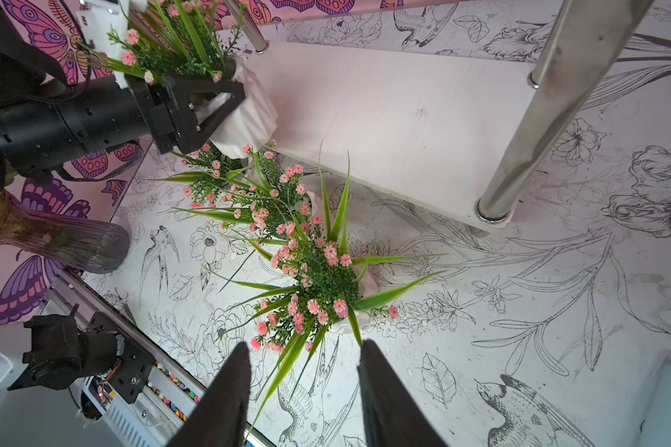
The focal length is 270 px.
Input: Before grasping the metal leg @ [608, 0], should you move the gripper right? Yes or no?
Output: Yes
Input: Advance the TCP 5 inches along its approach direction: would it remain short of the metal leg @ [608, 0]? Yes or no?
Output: No
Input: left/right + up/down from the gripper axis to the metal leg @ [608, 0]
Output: Right: 4.6 inches, then up: 4.3 inches
